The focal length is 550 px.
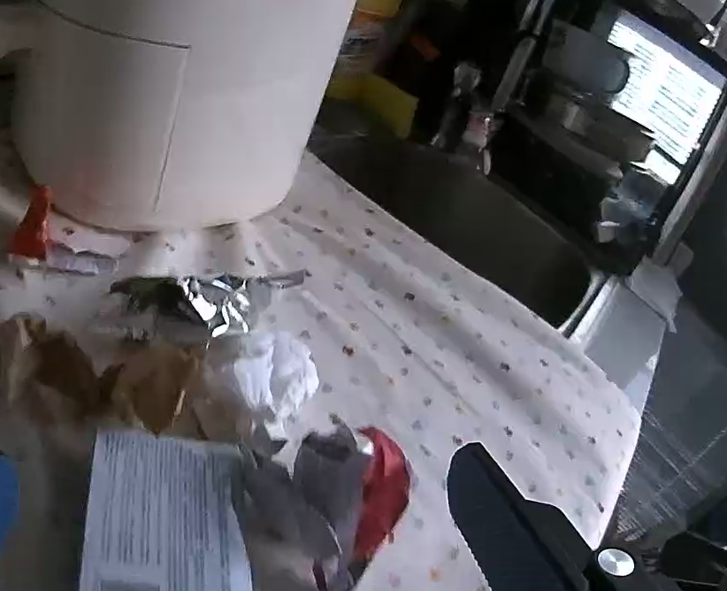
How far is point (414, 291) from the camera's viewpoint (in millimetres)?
410

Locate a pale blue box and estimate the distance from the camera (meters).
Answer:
[164,570], 0.163 meters

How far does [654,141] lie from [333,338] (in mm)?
640

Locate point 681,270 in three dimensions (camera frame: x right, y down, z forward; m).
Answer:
(0.551, -0.042, 0.815)

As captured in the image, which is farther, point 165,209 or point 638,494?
point 638,494

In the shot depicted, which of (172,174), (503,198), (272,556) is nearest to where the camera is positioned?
(272,556)

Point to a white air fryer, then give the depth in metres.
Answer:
[195, 42], 0.261 metres

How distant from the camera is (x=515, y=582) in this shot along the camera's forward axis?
3.29 inches

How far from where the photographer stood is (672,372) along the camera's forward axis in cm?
89.4

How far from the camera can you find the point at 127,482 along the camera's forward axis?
7.15 inches

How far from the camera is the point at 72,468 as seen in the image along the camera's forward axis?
19.7 centimetres

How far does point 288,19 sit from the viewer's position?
0.290m

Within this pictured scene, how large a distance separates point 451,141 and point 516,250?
0.168m

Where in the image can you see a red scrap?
[34,227]

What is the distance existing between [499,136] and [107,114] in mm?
616

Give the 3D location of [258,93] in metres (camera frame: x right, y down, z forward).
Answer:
(-0.060, -0.124, 0.313)

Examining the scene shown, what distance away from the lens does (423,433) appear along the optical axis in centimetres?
30.8

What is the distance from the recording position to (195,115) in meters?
0.293

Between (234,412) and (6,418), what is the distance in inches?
4.11

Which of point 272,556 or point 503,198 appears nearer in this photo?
point 272,556
